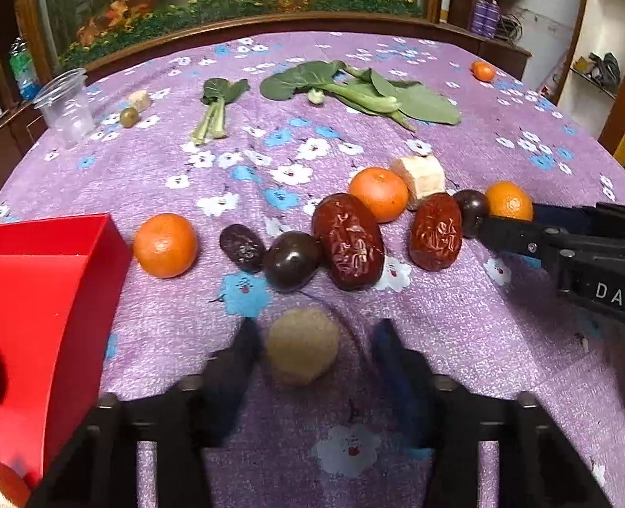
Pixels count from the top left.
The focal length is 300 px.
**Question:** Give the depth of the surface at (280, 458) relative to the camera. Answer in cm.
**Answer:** about 9.4 cm

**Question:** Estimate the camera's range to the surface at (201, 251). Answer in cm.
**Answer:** about 15.6 cm

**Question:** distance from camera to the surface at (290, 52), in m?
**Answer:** about 0.406 m

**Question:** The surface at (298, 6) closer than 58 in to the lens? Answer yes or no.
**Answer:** yes

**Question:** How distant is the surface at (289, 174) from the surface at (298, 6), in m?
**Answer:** about 1.206 m

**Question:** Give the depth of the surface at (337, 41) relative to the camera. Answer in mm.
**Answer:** about 450 mm

